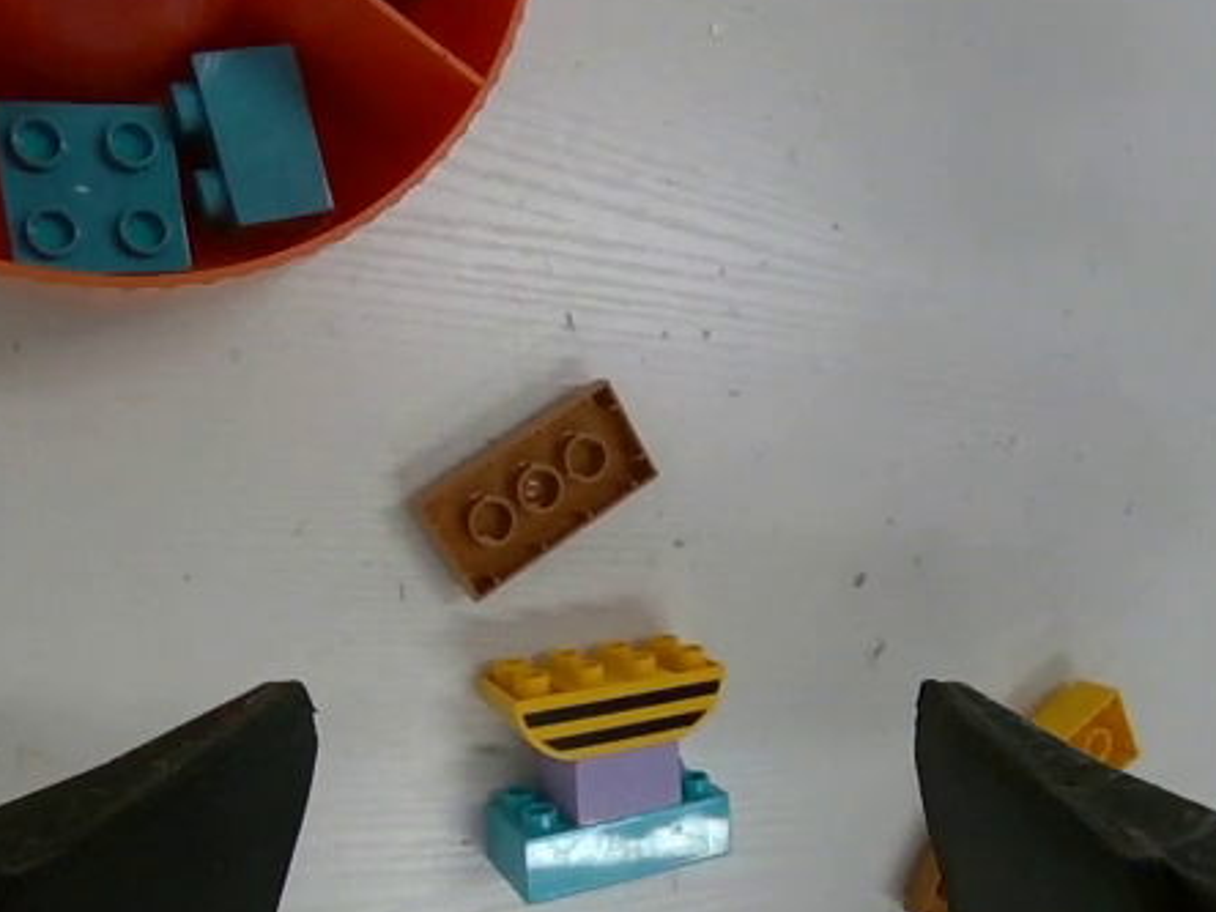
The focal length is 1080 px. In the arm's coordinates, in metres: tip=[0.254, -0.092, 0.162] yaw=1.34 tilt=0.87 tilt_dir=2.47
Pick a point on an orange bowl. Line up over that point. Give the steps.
Orange bowl: at (28, 9)
Spot straight below the gripper: (372, 587)
Gap right in the picture ≈ -0.068 m
Gap up in the picture ≈ 0.105 m
Picture right, in the arm's axes = (cos(yaw), sin(yaw)) = (cos(1.34), sin(1.34)) = (0.229, 0.973)
Picture up, in the arm's axes = (-sin(yaw), cos(yaw)) = (-0.973, 0.229)
Move = gap right · picture right + gap up · picture up = -0.068 · (0.229, 0.973) + 0.105 · (-0.973, 0.229) = (-0.118, -0.042) m
Target = tip + move = (0.254, -0.092) + (-0.118, -0.042) = (0.136, -0.134) m
Length of the move = √((-0.118)² + (-0.042)²) = 0.125 m
Lined up already (within 0.02 m)? 0.125 ≥ 0.02, so no
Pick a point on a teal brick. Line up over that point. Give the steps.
Teal brick: at (551, 858)
Spot straight below the gripper: (372, 587)
Gap right in the picture ≈ 0.039 m
Gap up in the picture ≈ -0.073 m
Picture right, in the arm's axes = (cos(yaw), sin(yaw)) = (cos(1.34), sin(1.34)) = (0.229, 0.973)
Picture up, in the arm's axes = (-sin(yaw), cos(yaw)) = (-0.973, 0.229)
Move = gap right · picture right + gap up · picture up = 0.039 · (0.229, 0.973) + (-0.073) · (-0.973, 0.229) = (0.080, 0.021) m
Target = tip + move = (0.254, -0.092) + (0.080, 0.021) = (0.334, -0.071) m
Length of the move = √(0.080² + 0.021²) = 0.083 m
Lined up already (within 0.02 m)? 0.083 ≥ 0.02, so no
